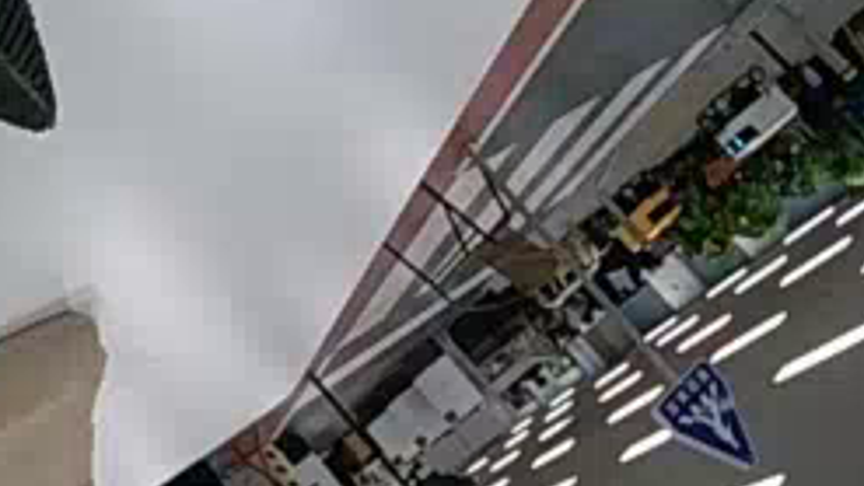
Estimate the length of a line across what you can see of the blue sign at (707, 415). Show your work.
Actual span ≈ 46.5 cm
Edges: (678, 386), (755, 462)
Apparent span = √((755 - 678)² + (462 - 386)²) = 108 px
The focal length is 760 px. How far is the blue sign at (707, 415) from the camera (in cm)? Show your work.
Depth = focal length · actual span / apparent span = 760 · 46.5 / 108 = 327.2 cm
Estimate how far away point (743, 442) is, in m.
3.421
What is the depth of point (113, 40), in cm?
28.1
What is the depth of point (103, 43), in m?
0.280
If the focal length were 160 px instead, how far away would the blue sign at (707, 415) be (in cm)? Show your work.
Depth = focal length · actual span / apparent span = 160 · 46.5 / 108 = 68.9 cm
